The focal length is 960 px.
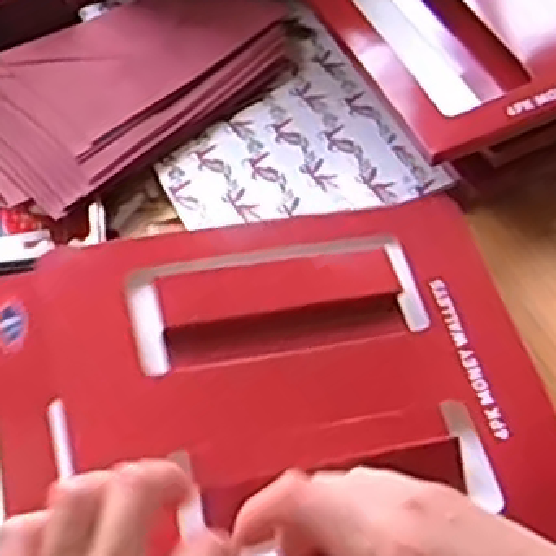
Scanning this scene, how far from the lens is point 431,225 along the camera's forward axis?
20.24 inches

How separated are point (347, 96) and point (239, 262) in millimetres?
181

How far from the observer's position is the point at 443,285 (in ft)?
1.623

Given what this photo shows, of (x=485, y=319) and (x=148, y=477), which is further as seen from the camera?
(x=485, y=319)

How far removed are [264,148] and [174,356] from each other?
182 millimetres

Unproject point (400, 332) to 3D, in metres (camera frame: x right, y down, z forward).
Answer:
(0.062, 0.027, 0.483)

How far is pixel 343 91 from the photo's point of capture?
0.617 metres

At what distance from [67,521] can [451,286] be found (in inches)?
9.53

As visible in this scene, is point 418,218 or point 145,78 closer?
point 418,218

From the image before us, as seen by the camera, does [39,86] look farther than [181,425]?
Yes

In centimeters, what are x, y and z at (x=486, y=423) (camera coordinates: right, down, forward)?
(9.8, 6.8, 45.3)

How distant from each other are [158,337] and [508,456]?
17.2 cm

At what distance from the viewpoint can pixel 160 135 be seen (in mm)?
575

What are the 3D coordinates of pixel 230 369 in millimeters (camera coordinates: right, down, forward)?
(-23, 44, 461)

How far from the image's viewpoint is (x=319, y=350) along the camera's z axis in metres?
0.477

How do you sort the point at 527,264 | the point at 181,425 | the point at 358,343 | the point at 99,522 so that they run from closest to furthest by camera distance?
the point at 99,522, the point at 181,425, the point at 358,343, the point at 527,264

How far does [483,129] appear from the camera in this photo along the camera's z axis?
53.0 cm

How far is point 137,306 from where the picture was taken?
458mm

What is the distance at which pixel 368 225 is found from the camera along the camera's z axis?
0.513m

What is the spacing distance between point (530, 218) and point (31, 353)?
0.995 ft

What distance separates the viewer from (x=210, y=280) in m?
0.474

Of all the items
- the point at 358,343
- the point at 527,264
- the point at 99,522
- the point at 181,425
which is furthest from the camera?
the point at 527,264

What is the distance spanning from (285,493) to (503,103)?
0.280m
